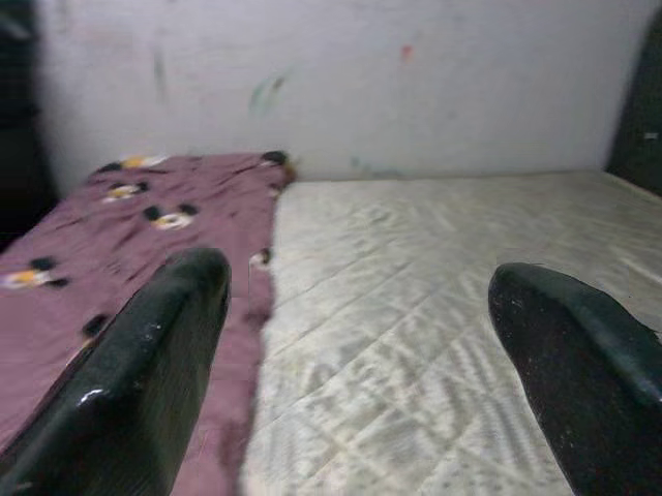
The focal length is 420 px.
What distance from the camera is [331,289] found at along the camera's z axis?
82.2 cm

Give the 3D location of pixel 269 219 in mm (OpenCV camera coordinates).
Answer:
(-156, -69, 1073)

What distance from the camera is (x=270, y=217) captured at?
3.574ft

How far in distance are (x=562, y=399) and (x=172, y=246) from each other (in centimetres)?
95.0

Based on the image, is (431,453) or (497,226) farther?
(497,226)

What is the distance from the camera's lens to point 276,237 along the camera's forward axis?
1021 millimetres

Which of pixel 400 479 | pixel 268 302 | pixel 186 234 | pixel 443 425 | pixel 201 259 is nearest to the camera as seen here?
pixel 201 259

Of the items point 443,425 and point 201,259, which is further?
point 443,425

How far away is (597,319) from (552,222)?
113.8cm

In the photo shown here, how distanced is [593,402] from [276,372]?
606mm

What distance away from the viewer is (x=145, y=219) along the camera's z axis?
104.2 cm

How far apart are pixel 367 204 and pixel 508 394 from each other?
707 millimetres

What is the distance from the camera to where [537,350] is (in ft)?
0.27

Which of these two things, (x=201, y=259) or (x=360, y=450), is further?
(x=360, y=450)

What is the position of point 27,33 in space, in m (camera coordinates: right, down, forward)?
(-0.815, -0.574, 1.135)

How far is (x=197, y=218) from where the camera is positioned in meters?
1.06

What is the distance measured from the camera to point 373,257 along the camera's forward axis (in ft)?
3.04

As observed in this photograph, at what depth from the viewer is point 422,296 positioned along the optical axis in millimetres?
799

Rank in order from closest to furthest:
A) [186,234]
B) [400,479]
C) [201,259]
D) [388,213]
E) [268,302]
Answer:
[201,259]
[400,479]
[268,302]
[186,234]
[388,213]

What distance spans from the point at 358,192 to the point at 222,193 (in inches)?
15.62

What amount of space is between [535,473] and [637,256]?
66.5 centimetres

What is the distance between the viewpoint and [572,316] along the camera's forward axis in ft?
0.24

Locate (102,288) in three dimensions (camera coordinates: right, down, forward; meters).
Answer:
(-0.440, 0.082, 0.812)
